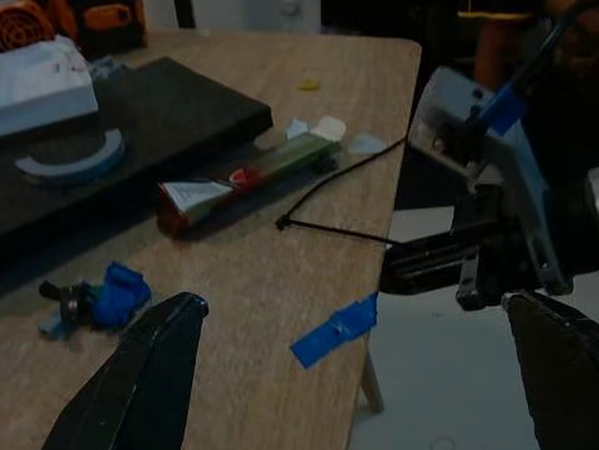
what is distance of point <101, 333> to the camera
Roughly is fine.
27 cm
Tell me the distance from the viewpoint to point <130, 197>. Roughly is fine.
33 cm
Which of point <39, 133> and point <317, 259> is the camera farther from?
point <39, 133>
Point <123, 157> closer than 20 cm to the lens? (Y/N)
N
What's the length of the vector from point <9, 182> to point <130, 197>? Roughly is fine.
7 cm
